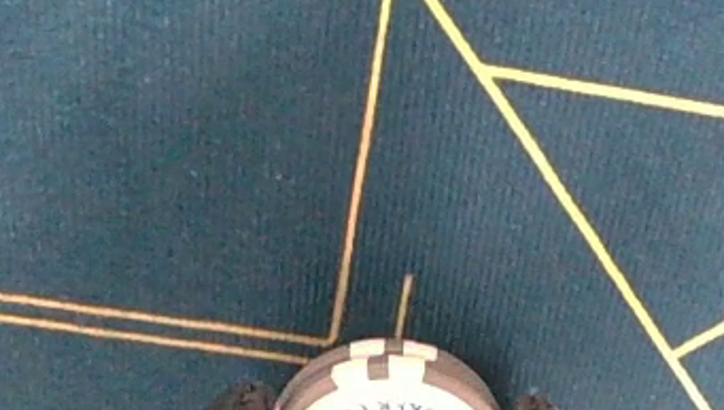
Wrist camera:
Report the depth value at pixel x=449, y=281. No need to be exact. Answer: The depth is 14 cm.
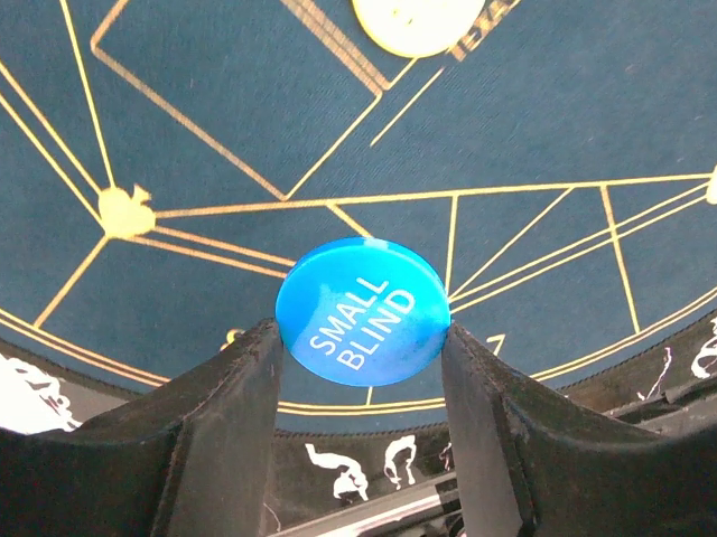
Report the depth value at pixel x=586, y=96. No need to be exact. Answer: The depth is 21 cm.
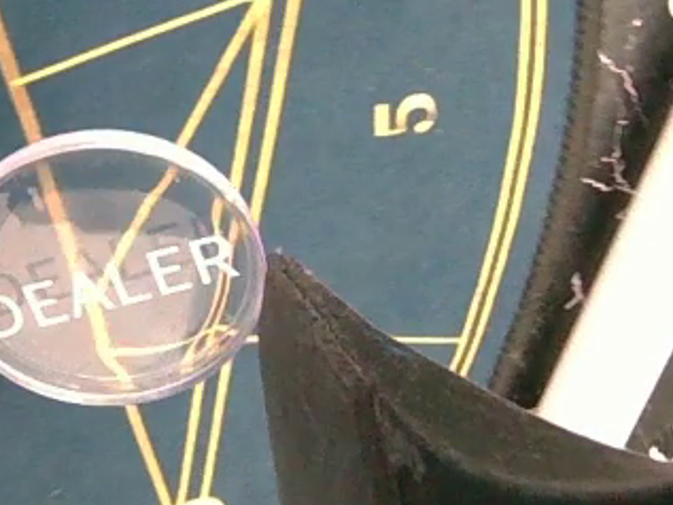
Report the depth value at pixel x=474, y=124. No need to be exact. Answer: The depth is 26 cm.
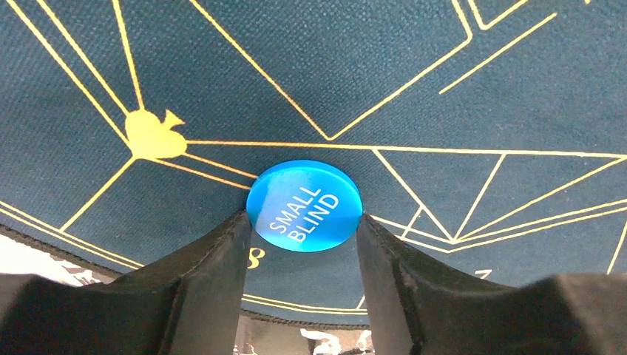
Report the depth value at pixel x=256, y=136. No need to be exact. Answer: The depth is 12 cm.
